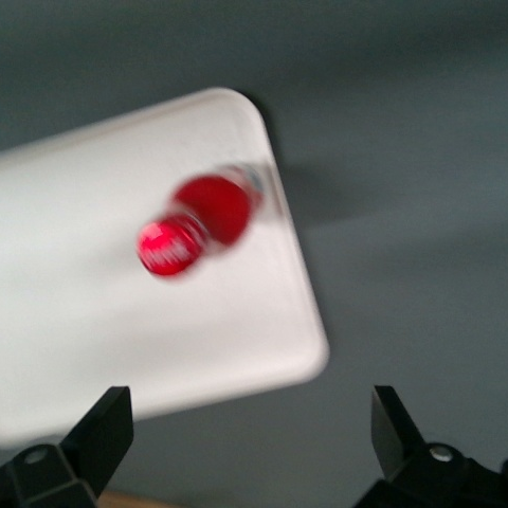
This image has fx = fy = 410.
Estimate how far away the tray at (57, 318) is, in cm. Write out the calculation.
Real size ≈ 27.6 cm
Opposite edges: (65, 133), (147, 416)
Size in the image = √((147 - 65)² + (416 - 133)²) = 295 px
Distance = focal length × real size / size in the image = 410 × 27.6 / 295 = 38.4 cm
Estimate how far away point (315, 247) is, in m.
0.355
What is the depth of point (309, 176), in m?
0.339
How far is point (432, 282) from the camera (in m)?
0.360
